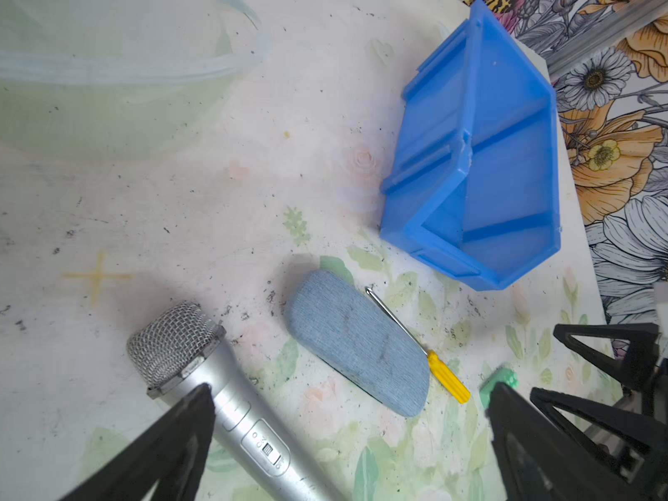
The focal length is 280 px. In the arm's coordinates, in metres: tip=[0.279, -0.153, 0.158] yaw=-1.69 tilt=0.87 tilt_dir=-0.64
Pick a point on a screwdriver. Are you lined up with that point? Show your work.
Screwdriver: pixel (439, 369)
Where the gripper would land if it went straight down: (253, 359)
Gap right in the image ~ 0.190 m
Gap up in the image ~ -0.021 m
Image right, in the arm's axes = (cos(yaw), sin(yaw)) = (cos(-1.69), sin(-1.69)) = (-0.119, -0.993)
Image up, in the arm's axes = (-sin(yaw), cos(yaw)) = (0.993, -0.119)
Move = gap right * image right + gap up * image up = 0.190 * (-0.119, -0.993) + (-0.021) * (0.993, -0.119) = (-0.043, -0.186) m
New position = tip + move = (0.279, -0.153) + (-0.043, -0.186) = (0.236, -0.339) m
Length of the move = sqrt((-0.043)**2 + (-0.186)**2) = 0.191 m
Lined up (within 0.02 m)? 0.191 >= 0.02, so no
